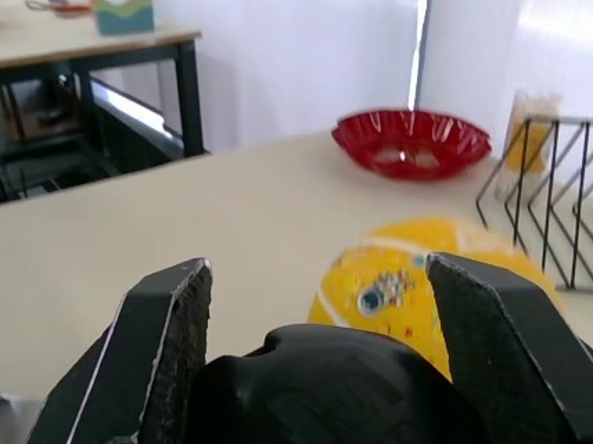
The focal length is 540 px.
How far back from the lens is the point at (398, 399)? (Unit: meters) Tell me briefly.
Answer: From where the picture was taken, the point at (398, 399) is about 0.071 meters away.
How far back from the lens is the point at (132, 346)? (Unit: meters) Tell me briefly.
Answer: From where the picture was taken, the point at (132, 346) is about 0.065 meters away.
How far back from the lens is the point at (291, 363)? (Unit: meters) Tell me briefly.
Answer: From where the picture was taken, the point at (291, 363) is about 0.075 meters away.
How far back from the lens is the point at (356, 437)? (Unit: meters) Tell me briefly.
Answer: From where the picture was taken, the point at (356, 437) is about 0.065 meters away.
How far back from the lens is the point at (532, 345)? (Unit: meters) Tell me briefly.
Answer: From where the picture was taken, the point at (532, 345) is about 0.066 meters away.
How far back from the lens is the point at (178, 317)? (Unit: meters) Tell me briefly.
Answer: From where the picture was taken, the point at (178, 317) is about 0.074 meters away.
